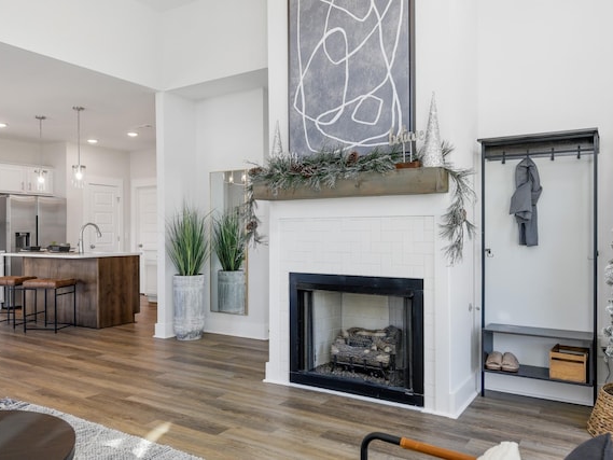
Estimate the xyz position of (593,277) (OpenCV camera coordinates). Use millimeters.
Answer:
(1970, 326, 3423)

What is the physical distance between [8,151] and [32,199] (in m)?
1.11

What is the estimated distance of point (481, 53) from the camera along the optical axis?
3794 millimetres

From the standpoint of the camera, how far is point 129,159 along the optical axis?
31.8 feet

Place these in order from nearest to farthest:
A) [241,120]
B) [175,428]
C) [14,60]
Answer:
[175,428]
[14,60]
[241,120]

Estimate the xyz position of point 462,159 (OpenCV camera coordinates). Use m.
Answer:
(1.09, -0.49, 3.46)

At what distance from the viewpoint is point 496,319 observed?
3779 mm

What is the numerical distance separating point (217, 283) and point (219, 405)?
252cm

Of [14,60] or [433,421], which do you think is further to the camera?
[14,60]

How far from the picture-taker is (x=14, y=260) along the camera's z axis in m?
7.80

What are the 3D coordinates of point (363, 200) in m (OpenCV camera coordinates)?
(0.41, -0.21, 3.52)

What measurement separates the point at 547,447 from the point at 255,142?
395 centimetres

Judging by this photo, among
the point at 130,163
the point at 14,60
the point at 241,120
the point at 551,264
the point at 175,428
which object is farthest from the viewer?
the point at 130,163

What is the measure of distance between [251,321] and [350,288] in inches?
88.2

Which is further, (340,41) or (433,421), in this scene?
(340,41)

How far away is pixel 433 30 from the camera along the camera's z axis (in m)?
3.27

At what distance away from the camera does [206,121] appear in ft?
19.3

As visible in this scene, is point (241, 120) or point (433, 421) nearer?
point (433, 421)

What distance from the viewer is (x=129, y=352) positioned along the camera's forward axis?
15.9ft

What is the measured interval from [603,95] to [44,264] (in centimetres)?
672

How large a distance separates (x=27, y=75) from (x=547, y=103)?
192 inches

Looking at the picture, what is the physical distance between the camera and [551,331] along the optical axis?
11.5ft

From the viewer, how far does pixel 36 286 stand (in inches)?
234
